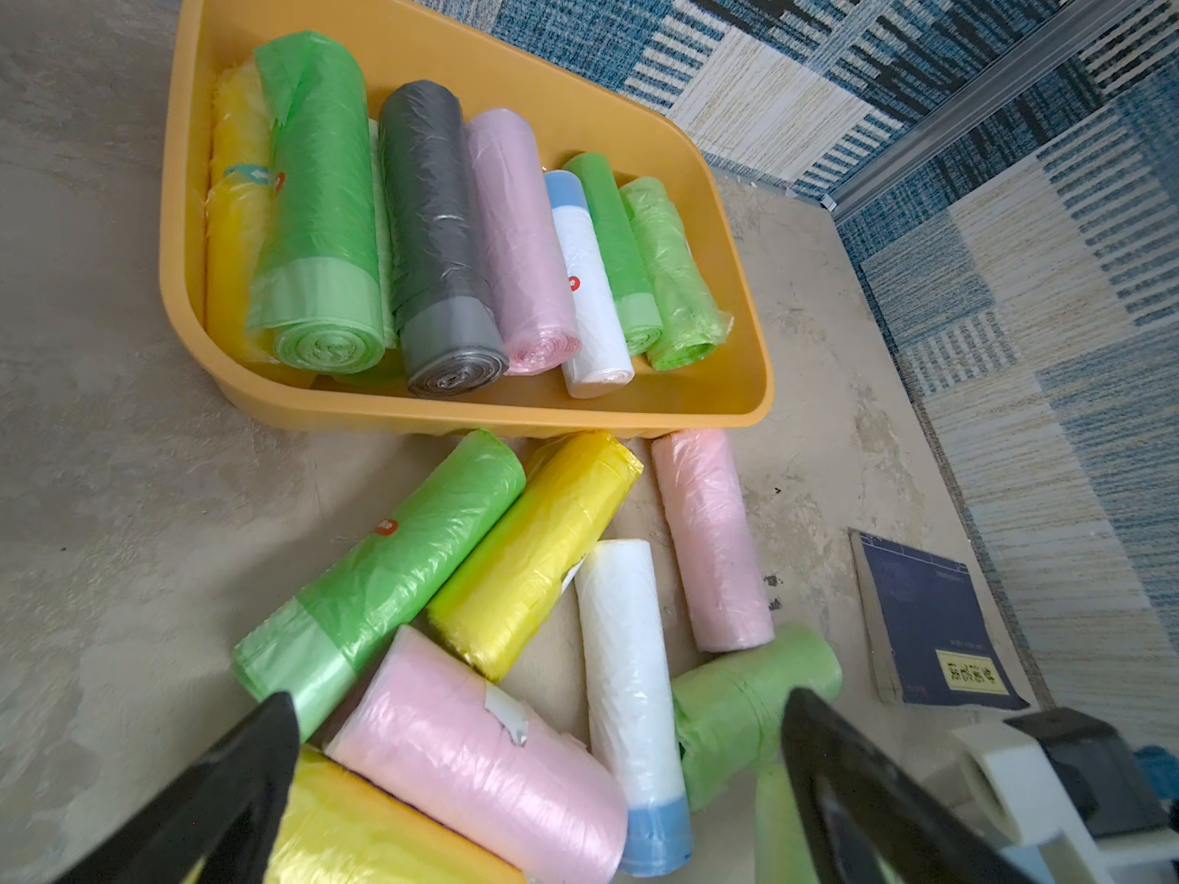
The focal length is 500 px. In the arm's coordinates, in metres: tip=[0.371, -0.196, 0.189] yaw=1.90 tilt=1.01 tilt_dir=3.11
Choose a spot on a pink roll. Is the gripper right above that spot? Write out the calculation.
Pink roll: pixel (436, 734)
Spot straight below the gripper: (391, 696)
Error right in the picture: about 0.019 m
Error up in the picture: about -0.013 m
Picture right, in the arm's axes = (cos(yaw), sin(yaw)) = (cos(1.90), sin(1.90)) = (-0.323, 0.946)
Picture up, in the arm's axes = (-sin(yaw), cos(yaw)) = (-0.946, -0.323)
Move = error right * picture right + error up * picture up = 0.019 * (-0.323, 0.946) + (-0.013) * (-0.946, -0.323) = (0.006, 0.022) m
New position = tip + move = (0.371, -0.196) + (0.006, 0.022) = (0.377, -0.174) m
Distance to move = sqrt(0.006^2 + 0.022^2) = 0.023 m
Lined up (within 0.02 m)? 0.023 >= 0.02, so no
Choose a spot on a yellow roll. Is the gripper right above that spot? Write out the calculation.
Yellow roll: pixel (490, 609)
Spot straight below the gripper: (391, 696)
Error right in the picture: about 0.042 m
Error up in the picture: about 0.032 m
Picture right, in the arm's axes = (cos(yaw), sin(yaw)) = (cos(1.90), sin(1.90)) = (-0.323, 0.946)
Picture up, in the arm's axes = (-sin(yaw), cos(yaw)) = (-0.946, -0.323)
Move = error right * picture right + error up * picture up = 0.042 * (-0.323, 0.946) + 0.032 * (-0.946, -0.323) = (-0.044, 0.029) m
New position = tip + move = (0.371, -0.196) + (-0.044, 0.029) = (0.327, -0.167) m
Distance to move = sqrt((-0.044)^2 + 0.029^2) = 0.053 m
Lined up (within 0.02 m)? 0.053 >= 0.02, so no
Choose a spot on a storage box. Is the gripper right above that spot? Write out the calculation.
Storage box: pixel (407, 44)
Spot straight below the gripper: (391, 696)
Error right in the picture: about -0.038 m (as if seen from straight overhead; perspective puts the point's pixel right of the landing spot)
Error up in the picture: about 0.329 m
Picture right, in the arm's axes = (cos(yaw), sin(yaw)) = (cos(1.90), sin(1.90)) = (-0.323, 0.946)
Picture up, in the arm's axes = (-sin(yaw), cos(yaw)) = (-0.946, -0.323)
Move = error right * picture right + error up * picture up = -0.038 * (-0.323, 0.946) + 0.329 * (-0.946, -0.323) = (-0.299, -0.142) m
New position = tip + move = (0.371, -0.196) + (-0.299, -0.142) = (0.072, -0.338) m
Distance to move = sqrt((-0.299)^2 + (-0.142)^2) = 0.331 m
Lined up (within 0.02 m)? 0.331 >= 0.02, so no
